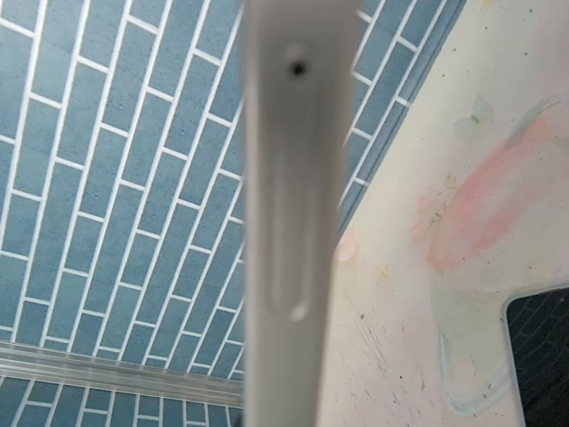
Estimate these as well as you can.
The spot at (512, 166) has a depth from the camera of 355 mm.
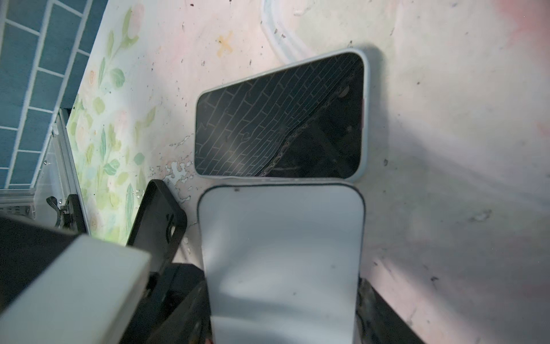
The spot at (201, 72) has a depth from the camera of 193 mm.
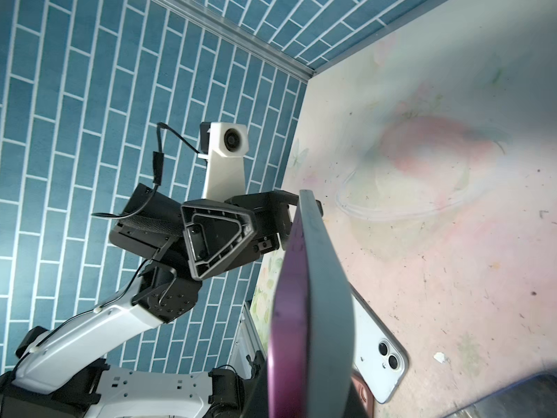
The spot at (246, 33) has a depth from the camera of 648 mm.
